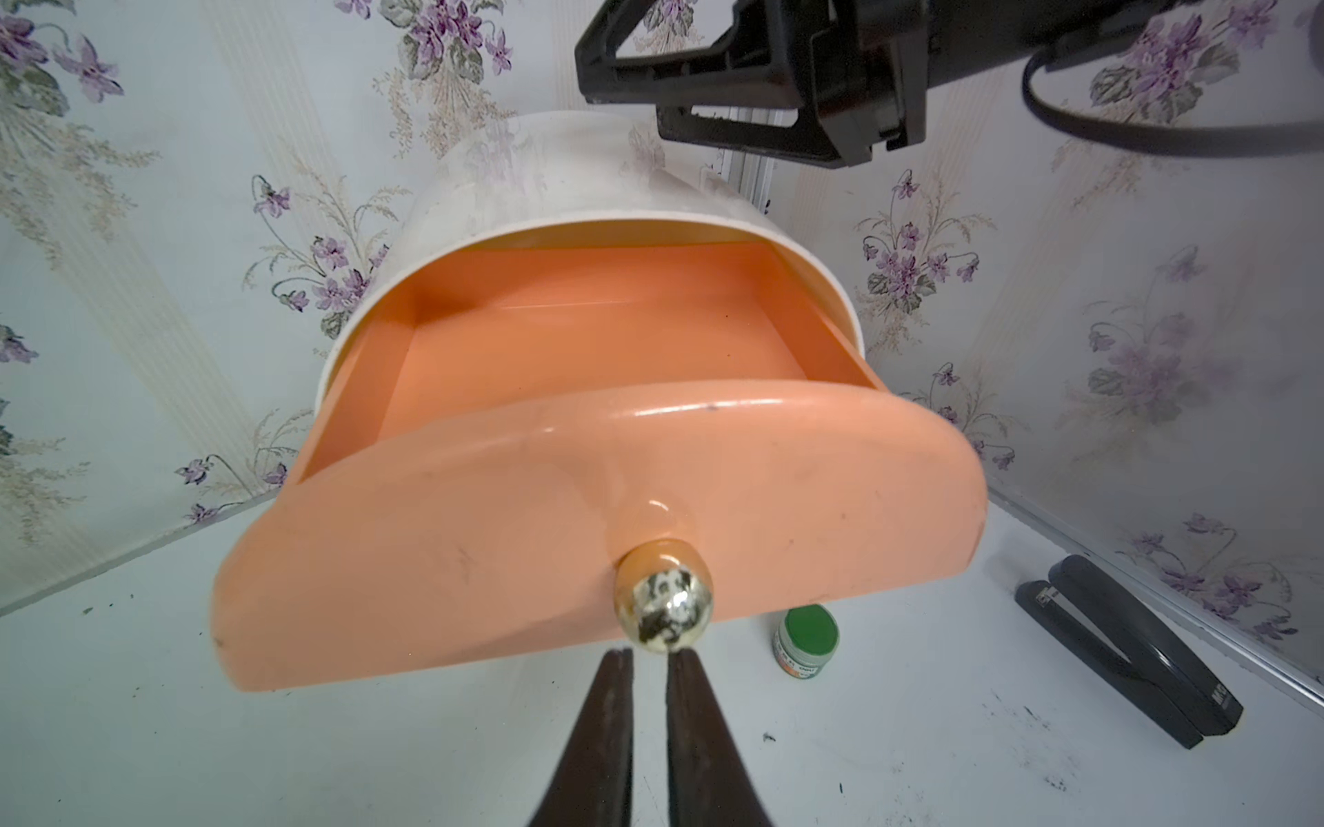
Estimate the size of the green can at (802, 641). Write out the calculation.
Real span: about 4.4 cm
Endpoints: (782, 667), (828, 611)
Span in the image = sqrt((828 - 782)^2 + (667 - 611)^2) = 72 px
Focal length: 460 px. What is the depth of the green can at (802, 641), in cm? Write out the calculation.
Depth = focal length * real span / span in the image = 460 * 4.4 / 72 = 28.1 cm
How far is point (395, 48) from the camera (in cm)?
32.0
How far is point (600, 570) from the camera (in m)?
0.085
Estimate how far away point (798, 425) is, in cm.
7.9
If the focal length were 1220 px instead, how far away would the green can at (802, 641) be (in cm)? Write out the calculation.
Depth = focal length * real span / span in the image = 1220 * 4.4 / 72 = 74.6 cm
